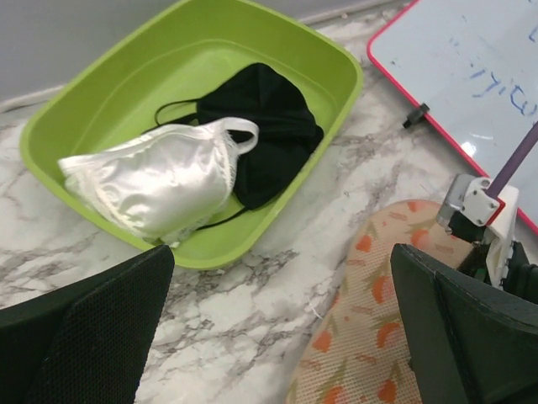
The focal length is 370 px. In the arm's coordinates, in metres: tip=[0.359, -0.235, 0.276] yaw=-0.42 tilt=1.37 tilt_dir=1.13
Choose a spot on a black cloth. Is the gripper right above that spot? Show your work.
Black cloth: at (267, 126)
Going straight down, the gripper lands at: (259, 342)
Offset right in the picture: about -0.003 m
Offset up in the picture: about 0.227 m
Picture right, in the arm's axes = (cos(yaw), sin(yaw)) = (cos(-0.42), sin(-0.42)) = (0.913, -0.408)
Picture up, in the arm's axes = (-sin(yaw), cos(yaw)) = (0.408, 0.913)
Move = offset right * picture right + offset up * picture up = -0.003 * (0.913, -0.408) + 0.227 * (0.408, 0.913) = (0.090, 0.208) m
New position = tip + move = (0.359, -0.235) + (0.090, 0.208) = (0.449, -0.027) m
Distance to move = sqrt(0.090^2 + 0.208^2) = 0.227 m
Lined up (within 0.02 m)? 0.227 >= 0.02, so no
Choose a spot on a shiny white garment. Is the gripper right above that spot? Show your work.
Shiny white garment: at (158, 180)
Going straight down, the gripper lands at: (259, 342)
Offset right in the picture: about -0.107 m
Offset up in the picture: about 0.136 m
Picture right, in the arm's axes = (cos(yaw), sin(yaw)) = (cos(-0.42), sin(-0.42)) = (0.913, -0.408)
Picture up, in the arm's axes = (-sin(yaw), cos(yaw)) = (0.408, 0.913)
Move = offset right * picture right + offset up * picture up = -0.107 * (0.913, -0.408) + 0.136 * (0.408, 0.913) = (-0.042, 0.168) m
New position = tip + move = (0.359, -0.235) + (-0.042, 0.168) = (0.317, -0.067) m
Distance to move = sqrt((-0.042)^2 + 0.168^2) = 0.173 m
Lined up (within 0.02 m)? 0.173 >= 0.02, so no
